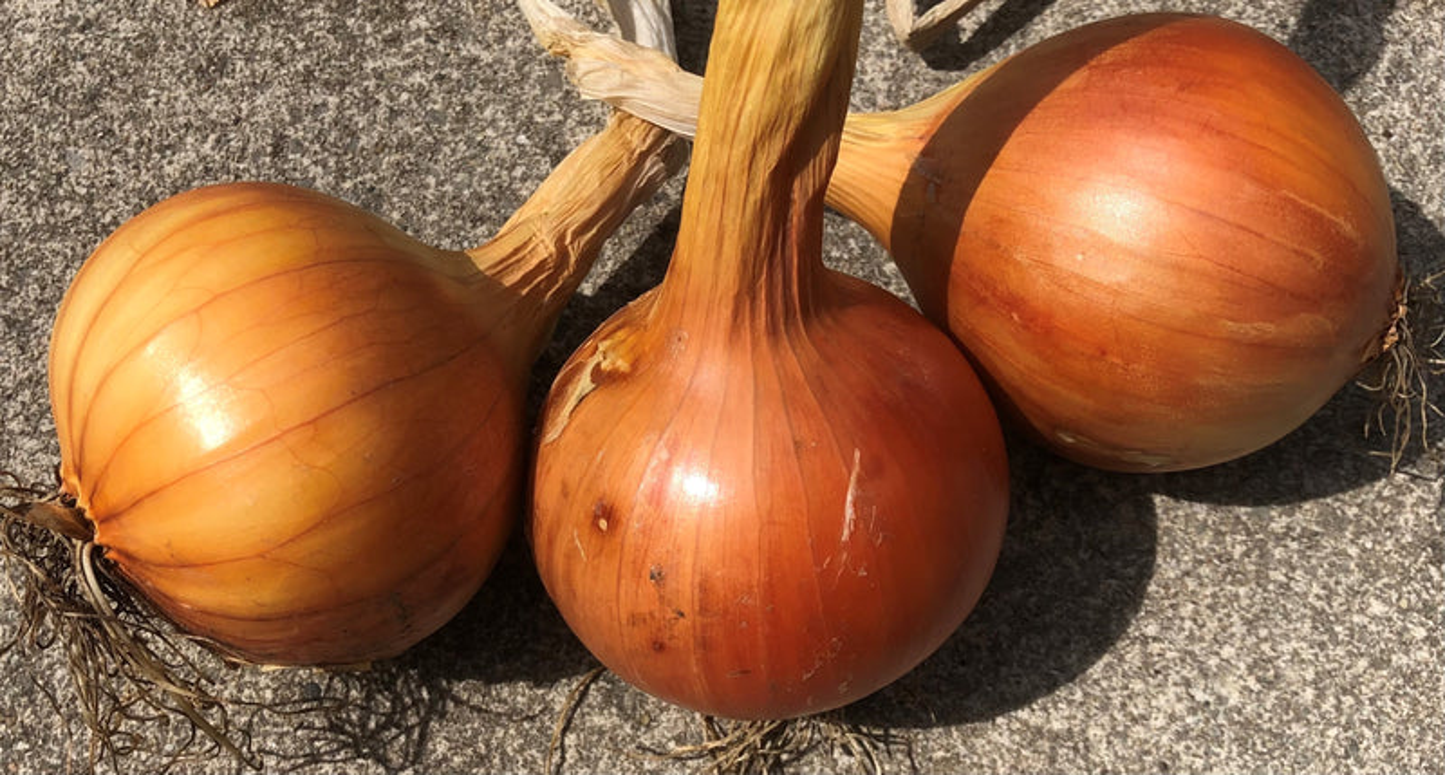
Give the true size of the onion seen at <1122, 232> along its longest axis. I need it in cm. A rough figure will do. Format: JSON Answer: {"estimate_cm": 16}
What does the onion neck seen at <571, 224> measure across in cm? A rough figure will do. Format: JSON Answer: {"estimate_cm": 2}
Judging by the image, how wide do you think the onion seen at <1122, 232> is in cm? A rough figure will do. Format: JSON Answer: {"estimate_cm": 8}
